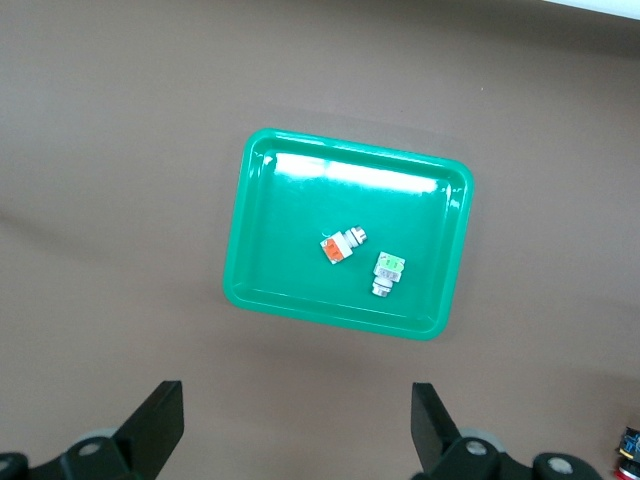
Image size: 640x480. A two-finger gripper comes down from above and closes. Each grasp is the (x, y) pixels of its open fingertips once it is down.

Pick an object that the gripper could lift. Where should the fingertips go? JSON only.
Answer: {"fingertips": [[334, 226], [354, 258]]}

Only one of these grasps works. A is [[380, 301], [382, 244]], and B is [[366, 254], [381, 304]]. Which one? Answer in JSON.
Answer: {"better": "A", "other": "slips"}

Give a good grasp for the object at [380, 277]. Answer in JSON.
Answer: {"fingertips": [[366, 267], [402, 280]]}

